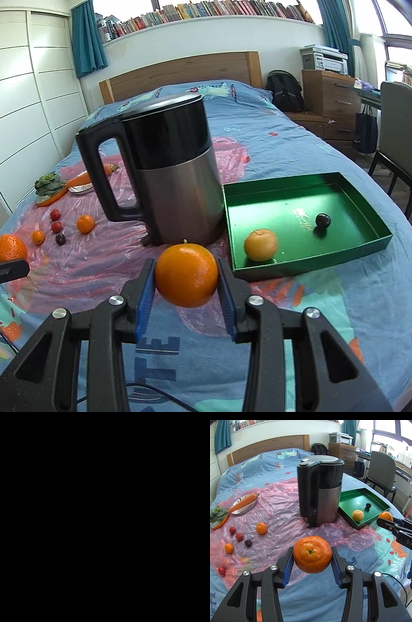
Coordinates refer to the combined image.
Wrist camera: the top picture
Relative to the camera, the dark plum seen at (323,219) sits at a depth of 29.7 centimetres.
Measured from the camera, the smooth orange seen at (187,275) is 9.6 centimetres away.
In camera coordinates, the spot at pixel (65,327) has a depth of 5.0 centimetres.
